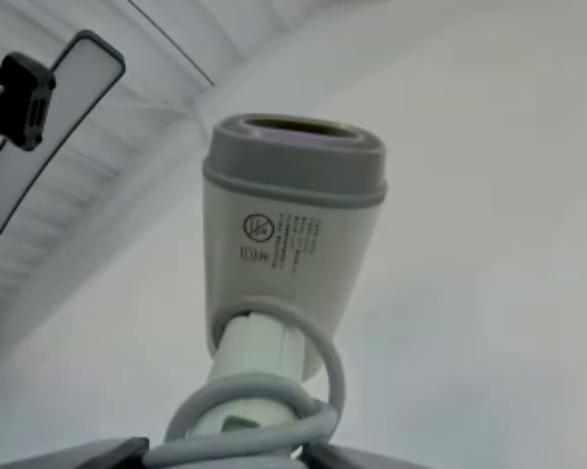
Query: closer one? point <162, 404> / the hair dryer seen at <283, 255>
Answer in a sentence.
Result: In this photo, of point <162, 404> and the hair dryer seen at <283, 255>, the one closer to the camera is the hair dryer seen at <283, 255>.
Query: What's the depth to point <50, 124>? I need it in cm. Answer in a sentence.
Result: Looking through the camera, point <50, 124> is about 83.5 cm away.
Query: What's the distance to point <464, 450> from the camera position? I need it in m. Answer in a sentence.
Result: The camera sees point <464, 450> at a depth of 0.562 m.
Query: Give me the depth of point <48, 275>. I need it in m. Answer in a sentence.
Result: In camera coordinates, point <48, 275> has a depth of 1.586 m.
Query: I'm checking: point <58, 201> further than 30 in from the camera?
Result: yep
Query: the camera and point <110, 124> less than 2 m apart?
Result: yep
